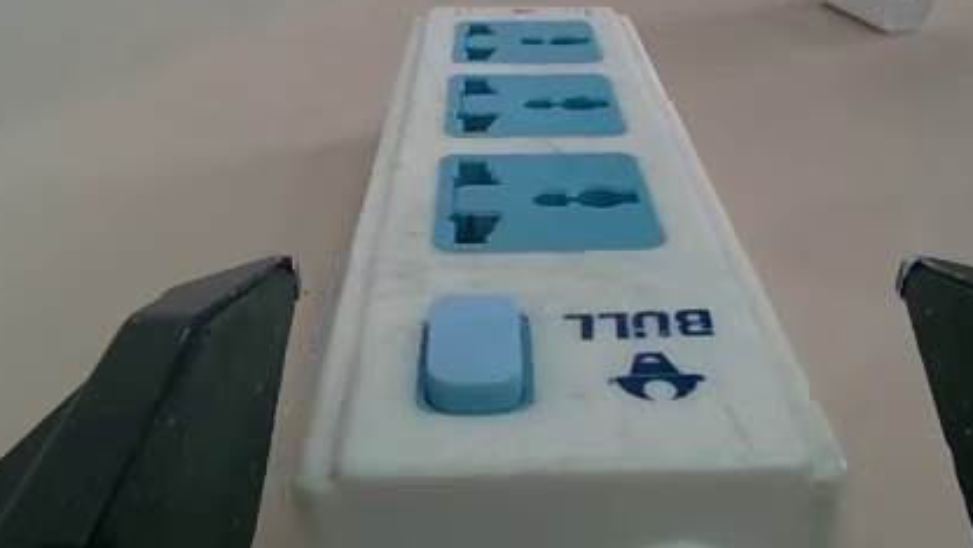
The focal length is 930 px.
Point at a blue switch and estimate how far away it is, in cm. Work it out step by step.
Position in the image: (475, 343)
Endpoints: (422, 354), (529, 354)
Span in pixels = 529 - 422 = 107 px
Real span ≈ 1.1 cm
Depth = focal length · real span / span in pixels = 930 · 1.1 / 107 = 9.6 cm
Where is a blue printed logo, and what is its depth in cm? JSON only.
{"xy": [653, 366], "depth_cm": 9.9}
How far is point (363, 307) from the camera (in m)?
0.111
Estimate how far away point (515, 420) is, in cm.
9.2
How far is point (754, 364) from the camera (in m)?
0.100
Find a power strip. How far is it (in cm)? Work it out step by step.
Position in the image: (564, 422)
Endpoints: (316, 379), (803, 379)
Span in pixels = 803 - 316 = 487 px
Real span ≈ 5.2 cm
Depth = focal length · real span / span in pixels = 930 · 5.2 / 487 = 9.9 cm
